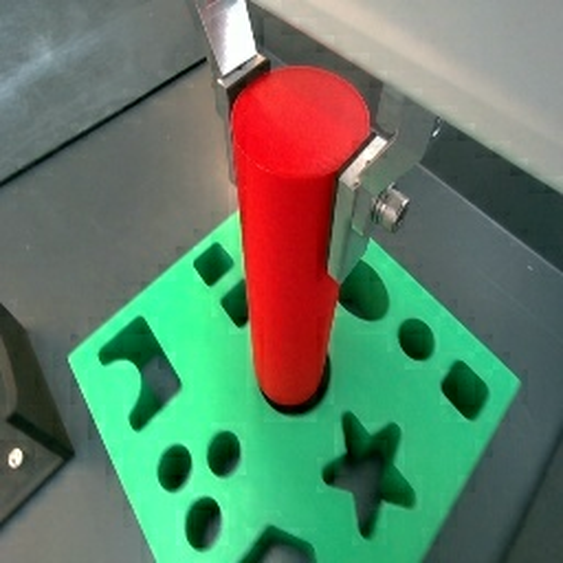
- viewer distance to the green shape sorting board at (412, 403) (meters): 0.232
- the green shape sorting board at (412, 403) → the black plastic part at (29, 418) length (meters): 0.258
